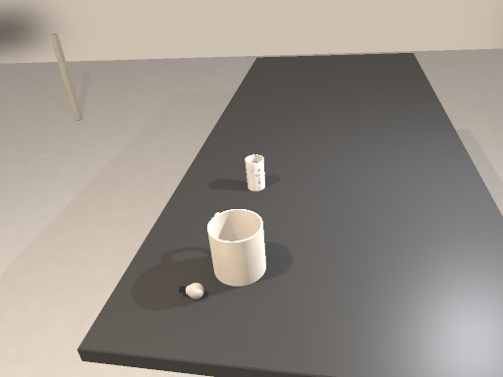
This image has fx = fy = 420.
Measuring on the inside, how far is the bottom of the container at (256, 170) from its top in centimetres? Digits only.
6.2
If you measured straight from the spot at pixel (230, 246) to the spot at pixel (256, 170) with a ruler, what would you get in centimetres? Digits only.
29.5
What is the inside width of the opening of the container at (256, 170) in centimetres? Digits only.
3.8
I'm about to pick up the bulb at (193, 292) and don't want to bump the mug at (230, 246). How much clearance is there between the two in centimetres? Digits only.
3.5
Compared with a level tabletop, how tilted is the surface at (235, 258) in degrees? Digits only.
90
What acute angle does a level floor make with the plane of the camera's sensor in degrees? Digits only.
58
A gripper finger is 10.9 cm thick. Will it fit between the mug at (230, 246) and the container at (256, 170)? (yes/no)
Yes
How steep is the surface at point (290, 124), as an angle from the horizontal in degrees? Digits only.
0
